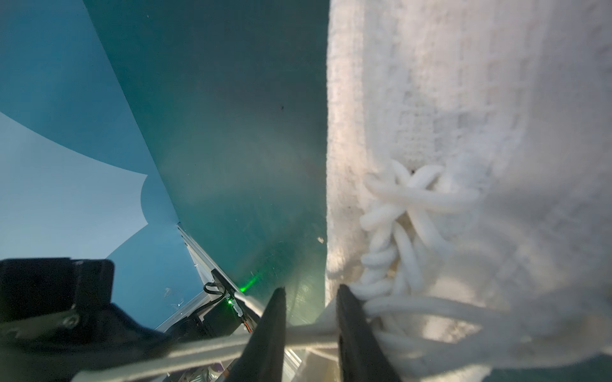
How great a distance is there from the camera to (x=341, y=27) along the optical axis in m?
0.062

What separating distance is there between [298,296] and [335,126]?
23.0 cm

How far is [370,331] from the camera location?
63mm

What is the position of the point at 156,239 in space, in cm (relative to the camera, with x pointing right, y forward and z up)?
(-41.9, 58.6, -16.6)

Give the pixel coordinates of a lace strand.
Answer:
[199, 350]

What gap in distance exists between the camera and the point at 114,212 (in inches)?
19.76

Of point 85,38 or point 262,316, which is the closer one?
point 262,316

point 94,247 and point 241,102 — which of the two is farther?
point 94,247

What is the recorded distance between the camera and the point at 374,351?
0.056 meters

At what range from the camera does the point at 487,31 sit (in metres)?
0.047

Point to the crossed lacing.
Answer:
(407, 211)

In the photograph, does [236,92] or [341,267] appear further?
[236,92]

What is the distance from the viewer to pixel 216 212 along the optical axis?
330 millimetres

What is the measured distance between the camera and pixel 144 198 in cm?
53.9

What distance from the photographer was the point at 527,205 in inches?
2.08

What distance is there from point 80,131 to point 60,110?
0.042 m

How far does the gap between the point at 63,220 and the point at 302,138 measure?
1.958 ft

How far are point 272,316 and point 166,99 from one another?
300 mm

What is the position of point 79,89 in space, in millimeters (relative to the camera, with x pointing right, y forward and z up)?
(-437, 406, 149)
